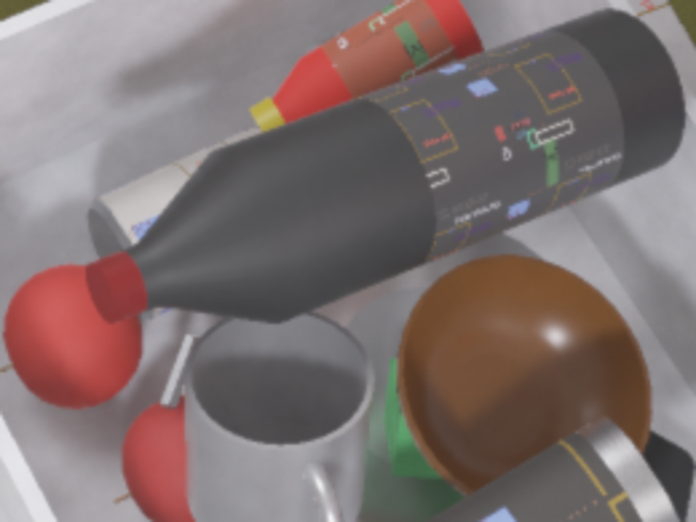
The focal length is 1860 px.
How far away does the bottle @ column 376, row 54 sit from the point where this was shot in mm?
991 mm

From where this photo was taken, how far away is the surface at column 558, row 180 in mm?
917 mm

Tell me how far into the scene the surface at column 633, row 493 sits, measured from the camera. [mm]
859 mm

